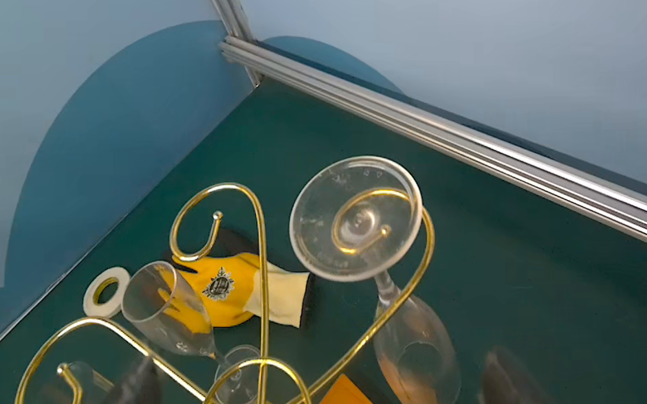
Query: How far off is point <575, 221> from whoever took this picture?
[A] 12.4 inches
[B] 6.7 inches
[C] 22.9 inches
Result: [C]
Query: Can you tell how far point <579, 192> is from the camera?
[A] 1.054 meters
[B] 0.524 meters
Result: [B]
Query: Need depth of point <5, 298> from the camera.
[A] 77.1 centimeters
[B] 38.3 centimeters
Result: [A]
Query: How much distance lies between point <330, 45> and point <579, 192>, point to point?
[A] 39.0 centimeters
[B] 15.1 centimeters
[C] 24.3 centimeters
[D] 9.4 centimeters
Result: [A]
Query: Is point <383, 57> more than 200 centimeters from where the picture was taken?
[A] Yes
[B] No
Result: [B]
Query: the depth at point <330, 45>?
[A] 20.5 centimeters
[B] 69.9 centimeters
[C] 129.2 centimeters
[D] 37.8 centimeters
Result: [B]
